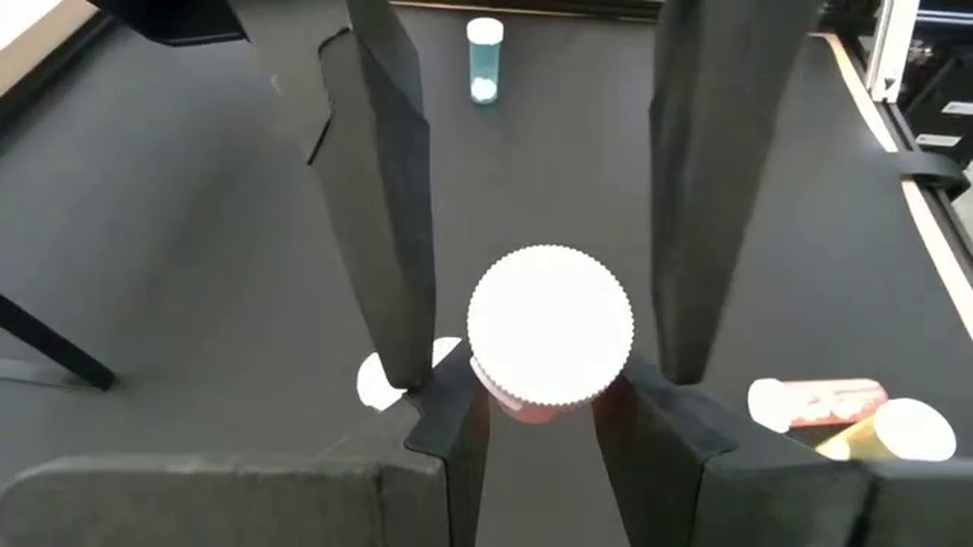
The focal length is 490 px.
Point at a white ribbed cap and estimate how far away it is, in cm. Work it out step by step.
Pixel: (551, 325)
Opposite edges: (511, 252), (583, 401)
Size in pixels = sqrt((583 - 511)^2 + (401 - 252)^2) = 165 px
Actual size ≈ 2.7 cm
Depth = focal length * actual size / size in pixels = 490 * 2.7 / 165 = 8.0 cm
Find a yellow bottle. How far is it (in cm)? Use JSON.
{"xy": [882, 433], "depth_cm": 20.9}
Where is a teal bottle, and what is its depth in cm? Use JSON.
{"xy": [484, 60], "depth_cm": 39.2}
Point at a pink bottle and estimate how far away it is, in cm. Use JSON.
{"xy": [818, 403], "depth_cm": 25.2}
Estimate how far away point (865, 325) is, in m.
0.302
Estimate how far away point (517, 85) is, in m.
0.441
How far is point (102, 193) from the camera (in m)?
0.361
